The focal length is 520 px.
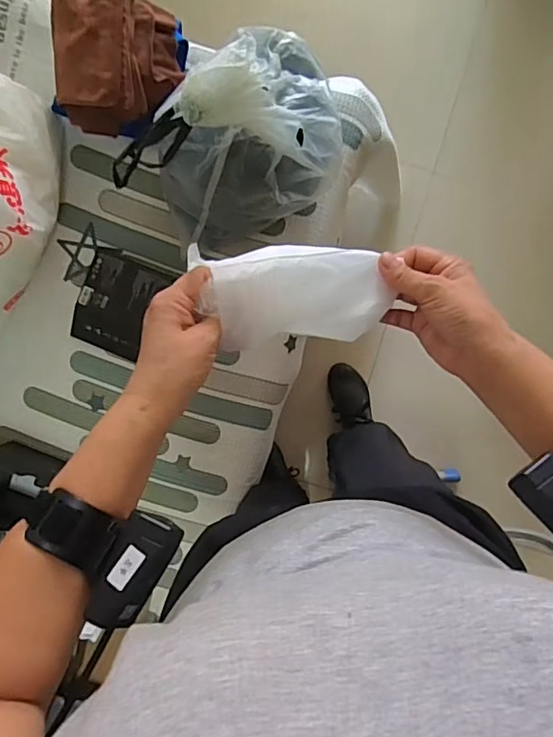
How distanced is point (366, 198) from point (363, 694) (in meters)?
1.15

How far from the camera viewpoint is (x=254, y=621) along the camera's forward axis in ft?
0.82

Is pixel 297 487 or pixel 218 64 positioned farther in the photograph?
pixel 297 487

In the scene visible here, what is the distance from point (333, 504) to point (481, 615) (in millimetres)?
203

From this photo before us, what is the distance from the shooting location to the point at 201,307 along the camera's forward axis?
1.241 ft

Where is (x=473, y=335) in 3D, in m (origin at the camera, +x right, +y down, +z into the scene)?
(0.139, -0.023, 0.371)

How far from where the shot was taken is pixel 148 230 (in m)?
0.85

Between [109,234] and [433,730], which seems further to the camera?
[109,234]

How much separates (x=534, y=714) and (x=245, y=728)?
109 mm

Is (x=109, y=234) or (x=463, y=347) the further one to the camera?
(x=109, y=234)

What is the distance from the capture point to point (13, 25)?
2.710 feet

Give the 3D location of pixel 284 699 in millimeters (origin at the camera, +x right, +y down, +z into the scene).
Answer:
(3, 136, 215)

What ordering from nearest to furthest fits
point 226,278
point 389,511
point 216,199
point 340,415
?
point 226,278
point 389,511
point 216,199
point 340,415

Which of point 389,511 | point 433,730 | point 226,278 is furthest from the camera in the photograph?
point 389,511

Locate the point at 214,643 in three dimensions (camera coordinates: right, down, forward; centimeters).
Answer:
(-2.8, 12.4, 23.7)

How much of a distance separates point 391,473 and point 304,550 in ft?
1.23

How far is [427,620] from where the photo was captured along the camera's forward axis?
240 millimetres

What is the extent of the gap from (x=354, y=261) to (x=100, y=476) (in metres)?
0.24

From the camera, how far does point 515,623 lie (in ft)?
0.74

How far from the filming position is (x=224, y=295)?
0.37 meters

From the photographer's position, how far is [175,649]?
0.24 m

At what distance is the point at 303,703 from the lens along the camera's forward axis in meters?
0.21

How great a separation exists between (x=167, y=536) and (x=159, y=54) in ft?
2.35
